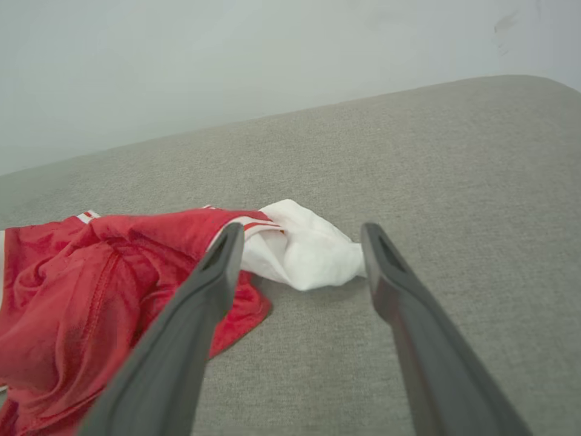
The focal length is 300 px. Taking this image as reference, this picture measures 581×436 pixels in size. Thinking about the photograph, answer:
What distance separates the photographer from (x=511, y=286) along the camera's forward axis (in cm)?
17.9

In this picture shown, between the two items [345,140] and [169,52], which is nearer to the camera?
[345,140]

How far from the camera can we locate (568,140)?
0.261 meters

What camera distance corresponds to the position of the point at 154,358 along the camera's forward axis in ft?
0.203

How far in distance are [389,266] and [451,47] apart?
1.922 ft

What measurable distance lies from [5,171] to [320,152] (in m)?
0.858

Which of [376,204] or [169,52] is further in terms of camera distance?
[169,52]

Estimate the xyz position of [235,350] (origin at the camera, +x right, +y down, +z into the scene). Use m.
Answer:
(-0.035, 0.085, 0.191)

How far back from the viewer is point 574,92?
0.337 metres

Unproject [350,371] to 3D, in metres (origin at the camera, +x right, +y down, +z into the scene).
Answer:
(0.035, 0.089, 0.170)

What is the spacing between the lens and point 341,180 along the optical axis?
278 mm

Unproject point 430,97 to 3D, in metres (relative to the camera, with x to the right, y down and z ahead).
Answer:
(0.180, -0.156, 0.374)

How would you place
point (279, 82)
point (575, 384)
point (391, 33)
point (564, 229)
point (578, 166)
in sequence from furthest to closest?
point (279, 82), point (391, 33), point (578, 166), point (564, 229), point (575, 384)

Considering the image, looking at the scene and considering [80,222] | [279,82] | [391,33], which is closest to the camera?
[80,222]

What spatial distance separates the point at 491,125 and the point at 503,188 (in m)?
0.102

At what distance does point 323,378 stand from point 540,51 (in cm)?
67.0

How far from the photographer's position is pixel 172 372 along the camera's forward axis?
6.1cm

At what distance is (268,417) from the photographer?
16.4cm

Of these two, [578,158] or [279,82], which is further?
[279,82]

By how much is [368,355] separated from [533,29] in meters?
0.630

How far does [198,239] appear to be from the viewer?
178 millimetres

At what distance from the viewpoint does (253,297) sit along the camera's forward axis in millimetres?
196

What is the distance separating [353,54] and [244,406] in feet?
1.817
